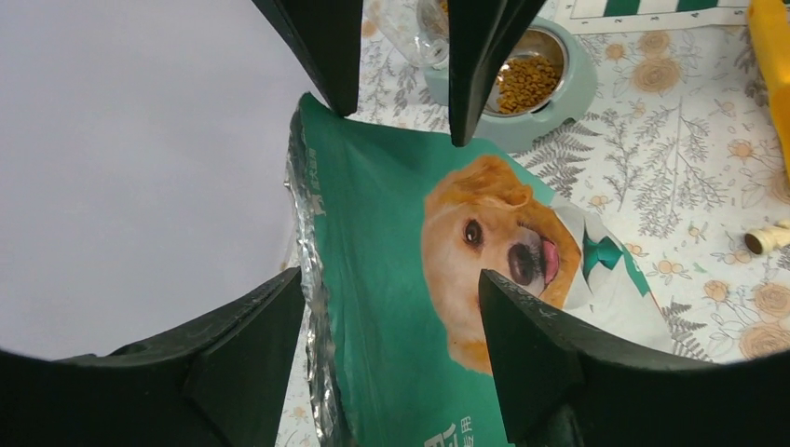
**Question:** distance gripper fingertips→the patterned cloth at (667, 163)? Give it in mm. Roughly is fine. Digits only.
**Answer:** 395

**Question:** Quick one: is the bag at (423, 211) leftward of the tool tip? Yes or no?
**Answer:** No

**Question:** Going 70 mm along the direction the fingers point: short of the bag still? Yes or no?
**Answer:** No

